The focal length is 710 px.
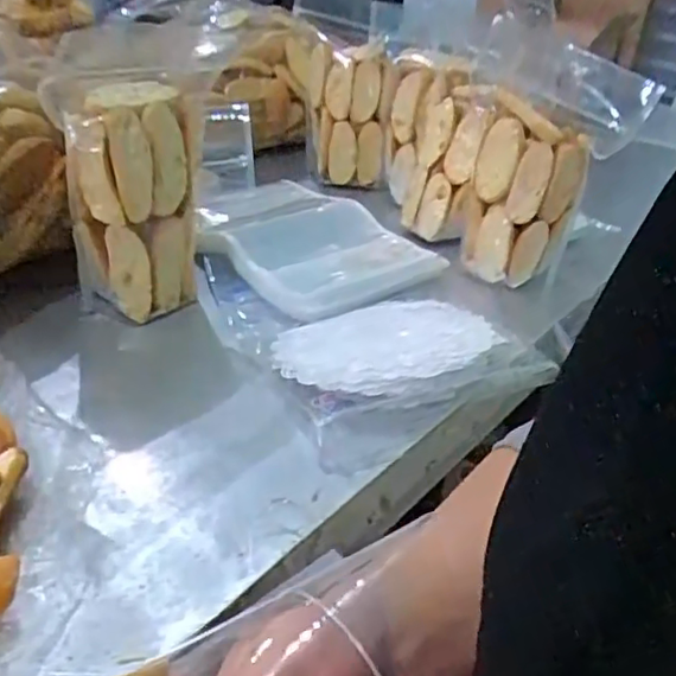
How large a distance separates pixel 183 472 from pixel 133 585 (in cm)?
10.1

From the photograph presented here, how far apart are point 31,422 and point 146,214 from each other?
221mm

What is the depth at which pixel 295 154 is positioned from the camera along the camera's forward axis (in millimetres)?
1149

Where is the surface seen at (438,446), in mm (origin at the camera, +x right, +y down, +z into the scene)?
(84, 91, 591)

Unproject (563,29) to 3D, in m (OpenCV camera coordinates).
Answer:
(0.444, -0.607, 1.373)

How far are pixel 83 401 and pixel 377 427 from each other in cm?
23.3

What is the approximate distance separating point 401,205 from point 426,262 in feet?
0.600

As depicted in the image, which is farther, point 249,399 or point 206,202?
point 206,202

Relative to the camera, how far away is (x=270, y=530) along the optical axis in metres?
0.473

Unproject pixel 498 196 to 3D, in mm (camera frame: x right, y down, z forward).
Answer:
(173, -153, 757)

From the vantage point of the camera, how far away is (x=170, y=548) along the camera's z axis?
0.449 meters

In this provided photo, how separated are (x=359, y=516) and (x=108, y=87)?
41.3 cm

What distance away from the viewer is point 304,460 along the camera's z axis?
0.529 meters

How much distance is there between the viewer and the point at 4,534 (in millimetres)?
437

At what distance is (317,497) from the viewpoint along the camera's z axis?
1.657ft

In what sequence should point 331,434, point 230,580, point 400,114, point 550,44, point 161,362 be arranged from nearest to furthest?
1. point 230,580
2. point 331,434
3. point 161,362
4. point 400,114
5. point 550,44

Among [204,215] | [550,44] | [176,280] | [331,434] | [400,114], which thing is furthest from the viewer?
[550,44]

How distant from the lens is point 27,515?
1.478ft

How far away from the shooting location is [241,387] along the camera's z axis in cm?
60.3

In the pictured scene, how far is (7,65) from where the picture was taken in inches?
25.47

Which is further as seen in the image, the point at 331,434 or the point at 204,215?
the point at 204,215

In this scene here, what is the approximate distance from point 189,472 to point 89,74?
0.337 metres

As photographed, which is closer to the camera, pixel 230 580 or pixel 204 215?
pixel 230 580
